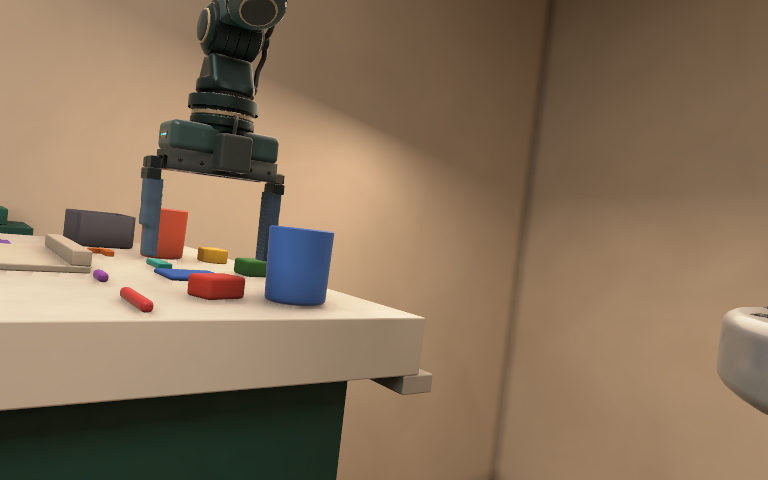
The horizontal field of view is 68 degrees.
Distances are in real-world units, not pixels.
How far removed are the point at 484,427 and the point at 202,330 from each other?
1.913 m

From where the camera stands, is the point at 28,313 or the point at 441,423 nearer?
the point at 28,313

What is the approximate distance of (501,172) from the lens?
2106 mm

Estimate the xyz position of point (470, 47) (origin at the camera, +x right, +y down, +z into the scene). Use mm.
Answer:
(295, -657, 1957)

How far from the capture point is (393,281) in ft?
6.057

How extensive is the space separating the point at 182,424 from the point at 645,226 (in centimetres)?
168.1

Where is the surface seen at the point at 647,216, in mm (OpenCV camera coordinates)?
(836, -75, 1820)

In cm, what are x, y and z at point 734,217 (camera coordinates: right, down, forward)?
(98.9, -6.3, 161.9)

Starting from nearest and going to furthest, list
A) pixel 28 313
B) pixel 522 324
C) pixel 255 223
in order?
pixel 28 313
pixel 255 223
pixel 522 324

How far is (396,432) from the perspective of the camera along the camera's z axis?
1.911m

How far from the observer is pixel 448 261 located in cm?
198.5

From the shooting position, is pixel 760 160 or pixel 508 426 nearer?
pixel 760 160

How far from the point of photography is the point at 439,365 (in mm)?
2003

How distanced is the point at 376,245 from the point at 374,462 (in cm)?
71.0

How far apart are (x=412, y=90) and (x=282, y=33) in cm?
46.7

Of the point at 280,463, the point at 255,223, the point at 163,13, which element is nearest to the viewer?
the point at 280,463

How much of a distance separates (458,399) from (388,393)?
13.12 inches

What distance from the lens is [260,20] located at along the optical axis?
0.535 metres

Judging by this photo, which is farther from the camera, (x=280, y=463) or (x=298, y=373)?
(x=280, y=463)

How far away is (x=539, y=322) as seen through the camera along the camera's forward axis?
211.5 centimetres

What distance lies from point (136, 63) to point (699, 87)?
157.2 cm

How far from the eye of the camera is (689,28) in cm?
176.1

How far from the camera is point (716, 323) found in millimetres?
1635
